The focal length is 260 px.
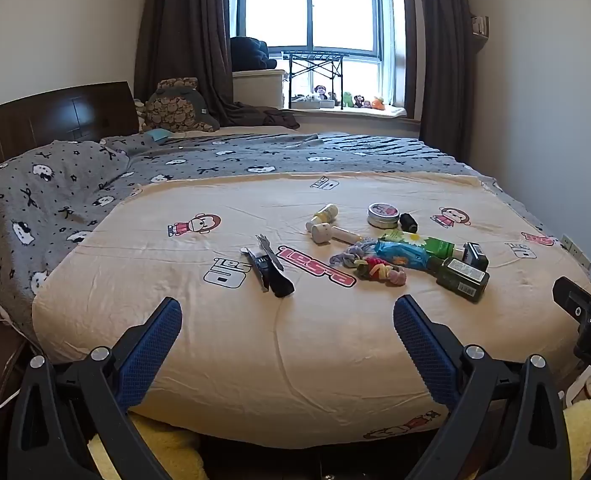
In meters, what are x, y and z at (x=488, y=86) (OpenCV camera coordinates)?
(1.452, -1.105, 1.274)

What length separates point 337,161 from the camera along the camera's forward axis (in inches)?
34.95

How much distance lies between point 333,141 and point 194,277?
1.127 m

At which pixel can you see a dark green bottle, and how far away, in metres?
(460, 276), 0.323 metres

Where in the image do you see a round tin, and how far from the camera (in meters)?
[382,214], 0.505 meters

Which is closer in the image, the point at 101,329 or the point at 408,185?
the point at 101,329

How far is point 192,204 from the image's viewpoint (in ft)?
2.046

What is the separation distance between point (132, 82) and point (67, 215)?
1.477 meters

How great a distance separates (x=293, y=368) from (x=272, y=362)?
0.025 m

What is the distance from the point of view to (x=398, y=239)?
45.9cm

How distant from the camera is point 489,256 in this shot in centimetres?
40.3

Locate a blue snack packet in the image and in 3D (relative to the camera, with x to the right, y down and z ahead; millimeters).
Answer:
(401, 252), at (174, 22, 405)

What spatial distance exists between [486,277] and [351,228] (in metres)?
0.279

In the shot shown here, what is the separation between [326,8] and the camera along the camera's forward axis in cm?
178.6

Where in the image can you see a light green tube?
(424, 244)

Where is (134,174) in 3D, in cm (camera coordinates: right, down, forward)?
(-63.6, -25.0, 85.9)

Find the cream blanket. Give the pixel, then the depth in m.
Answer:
(246, 346), 0.285 m

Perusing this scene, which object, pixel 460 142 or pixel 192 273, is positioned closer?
pixel 192 273

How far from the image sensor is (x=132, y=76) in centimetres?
137.0

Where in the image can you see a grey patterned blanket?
[57,198]

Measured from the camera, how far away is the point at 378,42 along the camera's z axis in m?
1.928

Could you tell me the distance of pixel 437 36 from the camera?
1214mm

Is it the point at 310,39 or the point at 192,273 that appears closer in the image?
the point at 192,273
